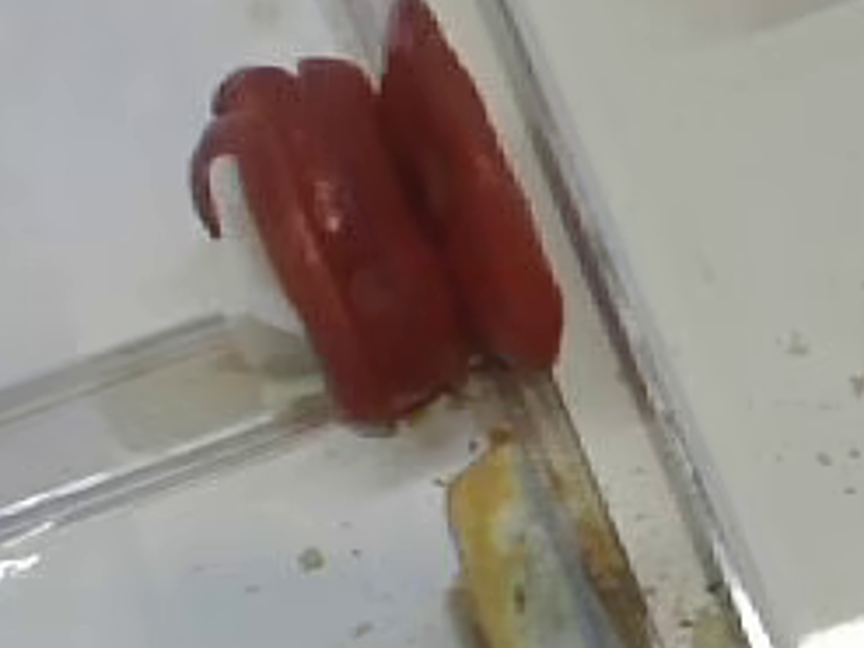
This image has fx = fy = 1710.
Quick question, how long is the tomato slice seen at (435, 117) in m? 0.078 m.
